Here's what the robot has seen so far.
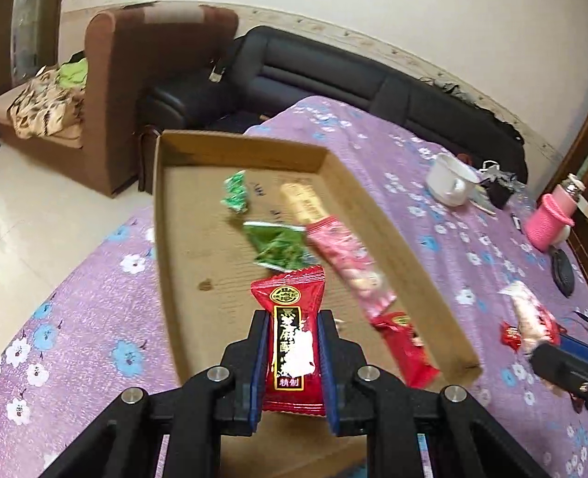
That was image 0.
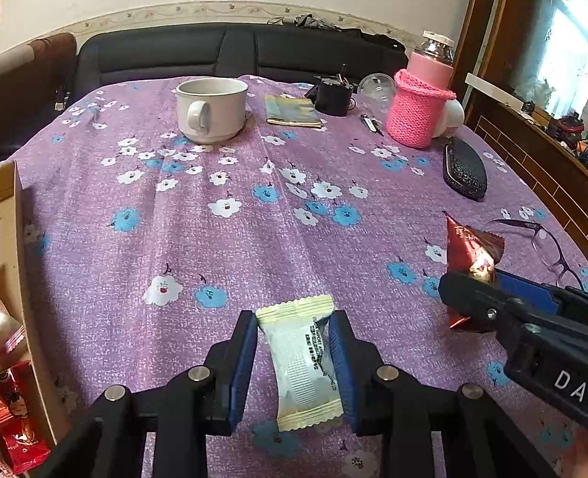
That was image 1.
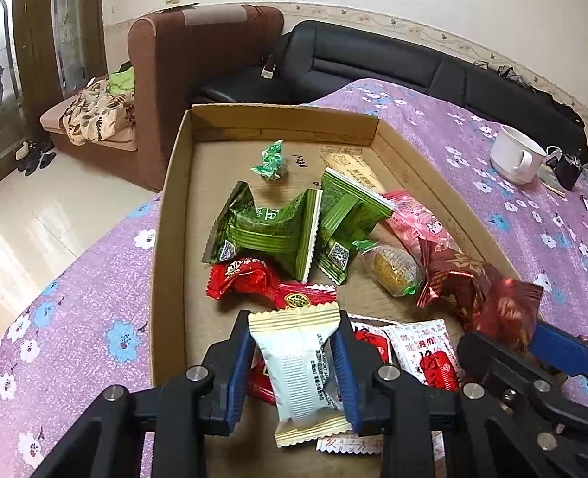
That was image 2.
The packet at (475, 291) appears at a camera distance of 5.0 in.
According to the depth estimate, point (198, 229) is 7.3 in from the camera.
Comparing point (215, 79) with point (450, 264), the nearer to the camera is point (450, 264).
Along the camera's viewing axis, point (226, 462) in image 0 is 4.7 in out.
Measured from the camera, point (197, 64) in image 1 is 44.0 in away.
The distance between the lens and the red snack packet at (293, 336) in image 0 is 4.4 in.
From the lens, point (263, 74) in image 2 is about 51.5 in away.
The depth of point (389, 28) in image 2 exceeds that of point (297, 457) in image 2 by 44.7 in.
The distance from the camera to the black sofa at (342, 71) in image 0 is 50.9 in.
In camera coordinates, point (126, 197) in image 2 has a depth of 55.6 in.
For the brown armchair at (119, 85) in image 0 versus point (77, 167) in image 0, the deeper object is point (77, 167) in image 0.
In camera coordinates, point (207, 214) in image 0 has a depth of 9.7 in.
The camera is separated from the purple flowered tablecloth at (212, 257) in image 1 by 7.6 in.
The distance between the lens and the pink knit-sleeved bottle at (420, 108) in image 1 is 14.1 in.
